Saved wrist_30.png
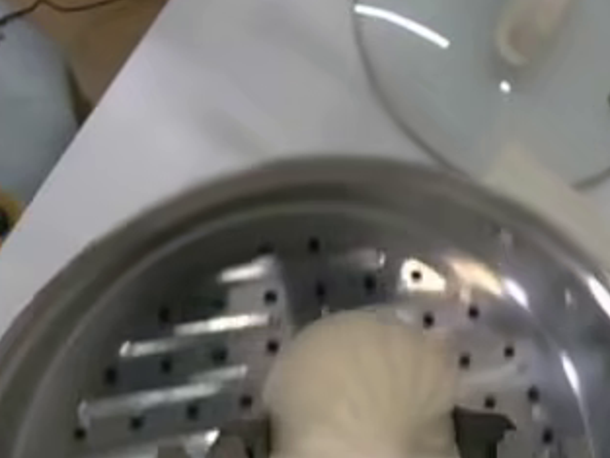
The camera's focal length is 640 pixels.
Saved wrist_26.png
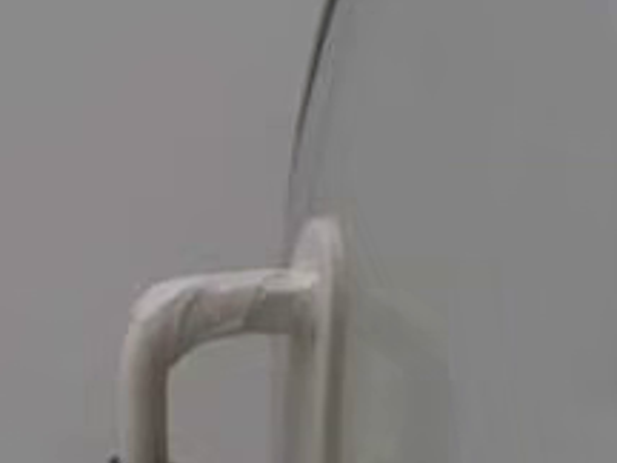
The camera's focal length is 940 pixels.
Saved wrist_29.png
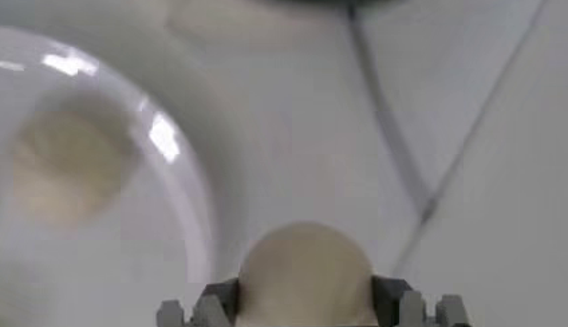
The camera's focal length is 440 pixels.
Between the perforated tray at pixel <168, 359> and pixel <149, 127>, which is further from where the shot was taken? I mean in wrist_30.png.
pixel <149, 127>

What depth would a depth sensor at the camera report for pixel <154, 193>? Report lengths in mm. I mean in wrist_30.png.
roughly 455 mm

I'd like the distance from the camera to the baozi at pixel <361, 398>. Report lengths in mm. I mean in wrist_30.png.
roughly 221 mm

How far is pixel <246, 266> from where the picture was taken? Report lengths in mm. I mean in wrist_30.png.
roughly 307 mm

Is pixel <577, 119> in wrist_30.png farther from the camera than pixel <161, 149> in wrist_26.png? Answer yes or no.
no

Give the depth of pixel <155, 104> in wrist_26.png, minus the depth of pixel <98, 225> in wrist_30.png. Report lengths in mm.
146 mm

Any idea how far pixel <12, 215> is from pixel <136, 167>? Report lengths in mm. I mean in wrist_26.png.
roughly 82 mm

